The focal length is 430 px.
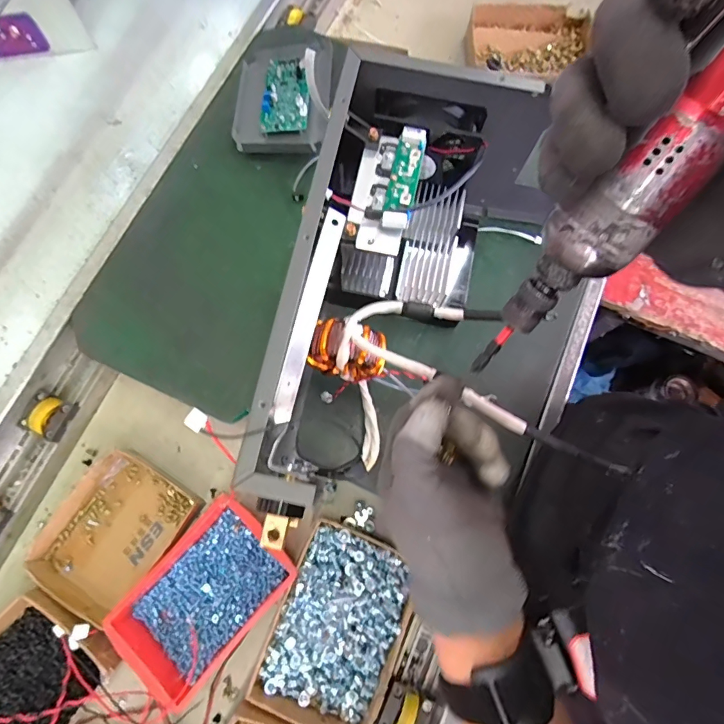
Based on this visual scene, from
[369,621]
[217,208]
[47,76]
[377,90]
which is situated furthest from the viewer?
[47,76]

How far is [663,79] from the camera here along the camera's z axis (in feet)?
0.404

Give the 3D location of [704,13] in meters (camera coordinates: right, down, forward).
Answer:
(0.098, -0.100, 0.122)

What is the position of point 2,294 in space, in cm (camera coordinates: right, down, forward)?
(-47.9, -9.0, 56.6)

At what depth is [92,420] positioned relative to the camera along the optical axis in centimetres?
60.6

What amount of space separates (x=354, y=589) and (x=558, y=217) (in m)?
0.495

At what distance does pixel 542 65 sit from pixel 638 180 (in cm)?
82.0

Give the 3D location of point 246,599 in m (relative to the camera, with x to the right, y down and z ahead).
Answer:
(-0.146, 0.300, 0.538)

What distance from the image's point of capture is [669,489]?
22.0 centimetres

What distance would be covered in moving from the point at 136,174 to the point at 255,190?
0.578ft

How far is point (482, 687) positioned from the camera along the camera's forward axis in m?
0.220

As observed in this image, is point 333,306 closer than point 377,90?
No

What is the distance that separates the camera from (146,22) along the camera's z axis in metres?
0.684

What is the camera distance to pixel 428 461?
23.7 centimetres

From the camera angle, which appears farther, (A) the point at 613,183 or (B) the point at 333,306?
(B) the point at 333,306

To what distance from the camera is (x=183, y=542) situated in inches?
21.93

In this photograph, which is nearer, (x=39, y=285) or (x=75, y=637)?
(x=75, y=637)

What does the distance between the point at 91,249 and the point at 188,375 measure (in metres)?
0.233

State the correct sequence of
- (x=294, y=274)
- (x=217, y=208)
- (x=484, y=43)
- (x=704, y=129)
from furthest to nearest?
(x=484, y=43) > (x=217, y=208) > (x=294, y=274) > (x=704, y=129)

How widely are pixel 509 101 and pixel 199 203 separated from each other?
1.351 feet

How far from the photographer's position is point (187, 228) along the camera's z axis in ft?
1.927

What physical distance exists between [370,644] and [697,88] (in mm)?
585

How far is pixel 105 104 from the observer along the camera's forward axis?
644 millimetres
